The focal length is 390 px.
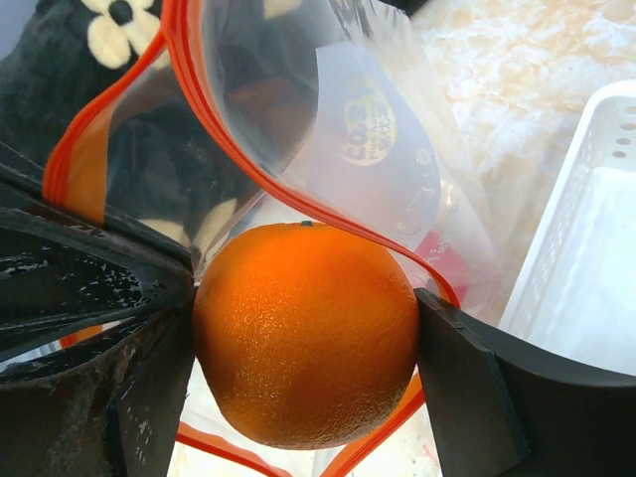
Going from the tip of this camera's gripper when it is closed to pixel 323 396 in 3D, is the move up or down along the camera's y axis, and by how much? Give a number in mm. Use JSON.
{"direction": "down", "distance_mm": 21}

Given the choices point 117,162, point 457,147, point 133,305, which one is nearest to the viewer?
point 133,305

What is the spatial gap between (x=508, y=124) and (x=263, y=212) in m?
0.266

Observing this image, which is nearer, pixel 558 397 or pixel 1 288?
pixel 558 397

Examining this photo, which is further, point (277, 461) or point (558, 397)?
point (277, 461)

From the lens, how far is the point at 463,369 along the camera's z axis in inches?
3.80

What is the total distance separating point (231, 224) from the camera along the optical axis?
0.450 m

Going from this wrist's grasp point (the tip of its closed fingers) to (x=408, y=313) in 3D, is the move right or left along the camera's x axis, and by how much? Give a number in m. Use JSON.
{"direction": "right", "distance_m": 0.031}

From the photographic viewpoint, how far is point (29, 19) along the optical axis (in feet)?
1.287

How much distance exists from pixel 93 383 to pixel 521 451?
8.0 centimetres

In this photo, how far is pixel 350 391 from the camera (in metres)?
0.105

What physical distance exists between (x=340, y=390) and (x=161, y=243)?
6.3cm

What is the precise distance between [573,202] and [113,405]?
0.312 metres

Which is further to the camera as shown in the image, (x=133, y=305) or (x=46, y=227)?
(x=133, y=305)

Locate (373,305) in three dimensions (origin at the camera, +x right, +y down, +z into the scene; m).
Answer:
(0.015, 0.018, 0.108)

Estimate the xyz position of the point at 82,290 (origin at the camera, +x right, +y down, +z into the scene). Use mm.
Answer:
(-59, 12, 97)

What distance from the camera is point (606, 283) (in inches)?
10.62

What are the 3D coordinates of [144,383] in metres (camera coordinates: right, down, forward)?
(-0.042, 0.034, 0.093)

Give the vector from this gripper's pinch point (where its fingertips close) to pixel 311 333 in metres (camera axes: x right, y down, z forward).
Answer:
(0.002, 0.004, -0.047)

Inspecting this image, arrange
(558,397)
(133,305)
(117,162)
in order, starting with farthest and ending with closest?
(117,162) → (133,305) → (558,397)

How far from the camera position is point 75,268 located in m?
0.093

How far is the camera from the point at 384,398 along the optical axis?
11.0 cm

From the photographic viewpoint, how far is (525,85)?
13.90 inches

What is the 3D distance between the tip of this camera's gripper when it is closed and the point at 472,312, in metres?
0.205

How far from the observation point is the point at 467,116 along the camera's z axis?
37.0 cm

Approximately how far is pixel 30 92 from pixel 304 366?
0.434 metres
